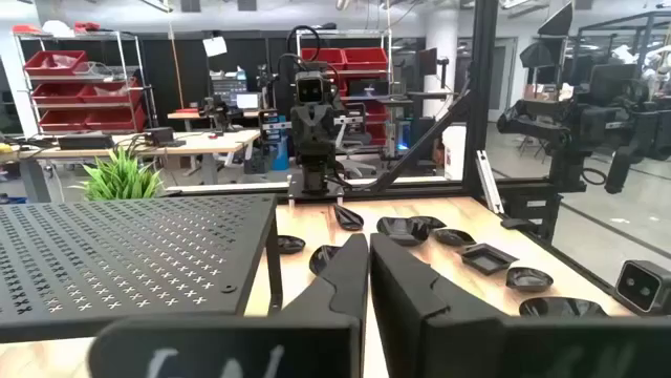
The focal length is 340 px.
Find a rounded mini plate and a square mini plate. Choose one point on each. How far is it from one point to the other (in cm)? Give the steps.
Rounded mini plate: at (527, 279), depth ≈ 42.9 cm
Square mini plate: at (483, 257), depth ≈ 49.8 cm
Gap in the image plane ≈ 3.1 cm
Depth gap = 49.8 − 42.9 = 6.9 cm
Total distance = √(gap in the image plane² + depth gap²) = √(3.1² + 6.9²) = 7.6 cm
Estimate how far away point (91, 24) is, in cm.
413.9
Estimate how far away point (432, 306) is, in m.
0.061
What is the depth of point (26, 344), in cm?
35.5
